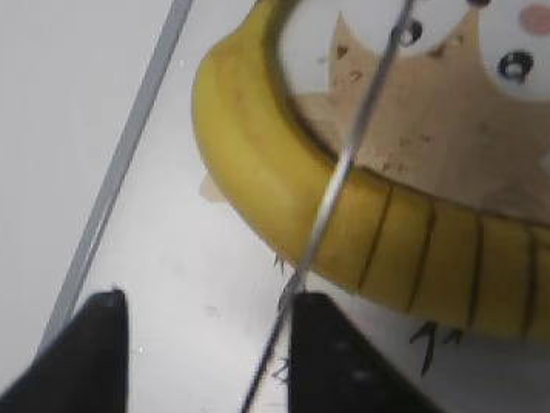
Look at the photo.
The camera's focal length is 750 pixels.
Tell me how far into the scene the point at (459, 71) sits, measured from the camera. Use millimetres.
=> Roughly 273 millimetres.
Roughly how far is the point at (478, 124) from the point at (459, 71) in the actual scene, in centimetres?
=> About 2.0 centimetres.
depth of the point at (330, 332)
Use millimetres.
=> Its depth is about 105 millimetres.
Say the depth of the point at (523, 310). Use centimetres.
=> Roughly 24.1 centimetres.
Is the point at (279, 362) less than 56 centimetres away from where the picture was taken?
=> Yes.
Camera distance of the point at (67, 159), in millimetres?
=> I'd estimate 300 millimetres.
